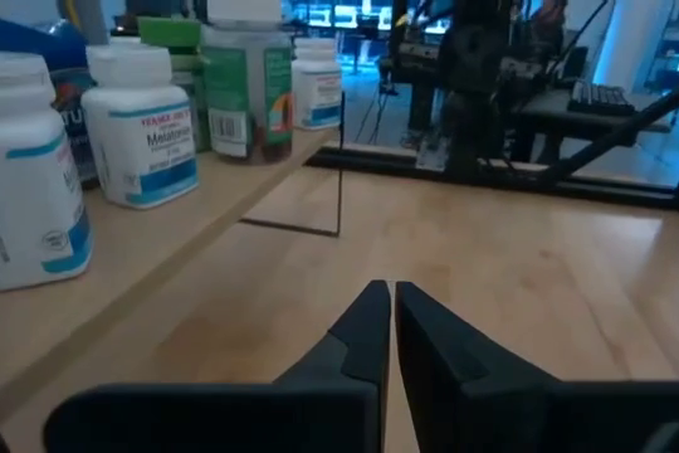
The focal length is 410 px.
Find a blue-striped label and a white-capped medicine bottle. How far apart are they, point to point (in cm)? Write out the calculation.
Blue-striped label: at (169, 181), depth: about 23.8 cm
White-capped medicine bottle: at (18, 213), depth: about 14.7 cm
Difference across the image: about 2.6 cm
Depth difference = 23.8 - 14.7 = 9.1 cm
Total distance = sqrt(difference across the image^2 + depth difference^2) = sqrt(2.6^2 + 9.1^2) = 9.5 cm
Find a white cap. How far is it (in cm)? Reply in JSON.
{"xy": [123, 63], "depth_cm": 20.5}
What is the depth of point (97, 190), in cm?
25.1
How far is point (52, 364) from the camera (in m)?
0.136
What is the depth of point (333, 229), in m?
0.541
